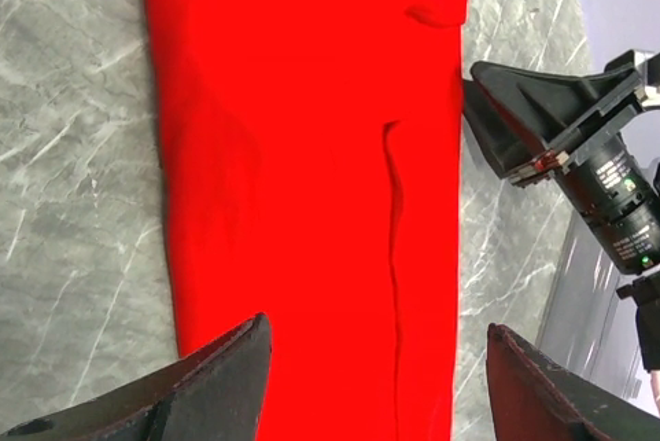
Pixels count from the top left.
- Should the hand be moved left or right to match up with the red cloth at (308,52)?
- Left.
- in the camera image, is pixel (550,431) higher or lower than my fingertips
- Lower.
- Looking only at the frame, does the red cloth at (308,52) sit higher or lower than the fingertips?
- Higher.
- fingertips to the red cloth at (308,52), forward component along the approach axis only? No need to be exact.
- About 18 centimeters.
